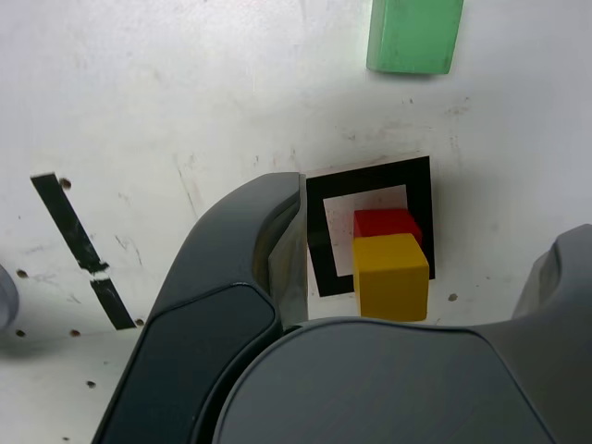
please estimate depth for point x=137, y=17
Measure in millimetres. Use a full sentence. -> The range from the camera to point x=137, y=17 is 222 mm.
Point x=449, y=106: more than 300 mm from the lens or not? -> No.
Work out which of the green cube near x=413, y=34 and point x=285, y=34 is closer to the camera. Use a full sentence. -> Of the green cube near x=413, y=34 and point x=285, y=34, nearest the camera position is the green cube near x=413, y=34.
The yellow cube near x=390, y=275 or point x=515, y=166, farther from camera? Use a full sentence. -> Of the two, the yellow cube near x=390, y=275 and point x=515, y=166, the farther is point x=515, y=166.
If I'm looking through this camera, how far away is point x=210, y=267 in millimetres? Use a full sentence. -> Point x=210, y=267 lies at roughly 82 mm from the camera.
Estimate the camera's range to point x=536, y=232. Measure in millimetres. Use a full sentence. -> From the lens, point x=536, y=232 is about 279 mm away.
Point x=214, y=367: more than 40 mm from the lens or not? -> Yes.
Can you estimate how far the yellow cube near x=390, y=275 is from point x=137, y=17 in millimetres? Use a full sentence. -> The segment joining point x=137, y=17 and the yellow cube near x=390, y=275 has a length of 219 mm.
